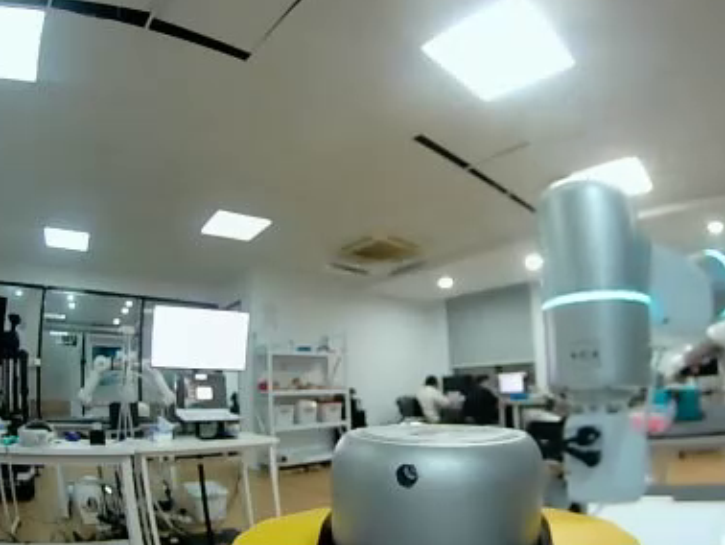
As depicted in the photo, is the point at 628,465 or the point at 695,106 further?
the point at 695,106

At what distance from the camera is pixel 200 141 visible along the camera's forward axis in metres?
2.584

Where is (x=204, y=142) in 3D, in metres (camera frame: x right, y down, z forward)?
(-1.133, -0.928, 2.620)

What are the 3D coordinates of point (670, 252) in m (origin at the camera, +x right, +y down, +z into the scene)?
(0.296, -0.032, 0.316)

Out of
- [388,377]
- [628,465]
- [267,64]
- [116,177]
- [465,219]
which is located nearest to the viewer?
[628,465]

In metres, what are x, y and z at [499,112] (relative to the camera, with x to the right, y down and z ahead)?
(0.818, -1.054, 2.360)

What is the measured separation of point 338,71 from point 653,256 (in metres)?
2.122

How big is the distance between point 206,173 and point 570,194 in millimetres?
3130

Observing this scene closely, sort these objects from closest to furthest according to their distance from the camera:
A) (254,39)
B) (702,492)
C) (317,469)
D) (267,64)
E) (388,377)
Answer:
(702,492)
(254,39)
(267,64)
(317,469)
(388,377)

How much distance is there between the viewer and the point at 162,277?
5.336 metres

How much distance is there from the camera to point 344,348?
551.3cm

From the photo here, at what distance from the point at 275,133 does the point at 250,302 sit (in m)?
2.977

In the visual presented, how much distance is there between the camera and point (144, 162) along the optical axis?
270.4 cm

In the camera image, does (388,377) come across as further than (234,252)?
Yes

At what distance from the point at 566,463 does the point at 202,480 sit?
2472 millimetres

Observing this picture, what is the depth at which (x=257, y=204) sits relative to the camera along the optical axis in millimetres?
3581

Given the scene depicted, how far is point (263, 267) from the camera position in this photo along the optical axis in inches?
207.36

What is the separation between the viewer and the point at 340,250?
479.2 cm

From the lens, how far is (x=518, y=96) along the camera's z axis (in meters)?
2.193

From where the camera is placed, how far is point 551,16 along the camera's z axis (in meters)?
1.552

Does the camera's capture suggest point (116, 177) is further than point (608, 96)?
Yes

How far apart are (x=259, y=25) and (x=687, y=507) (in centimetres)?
230.9

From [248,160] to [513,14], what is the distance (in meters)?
2.050
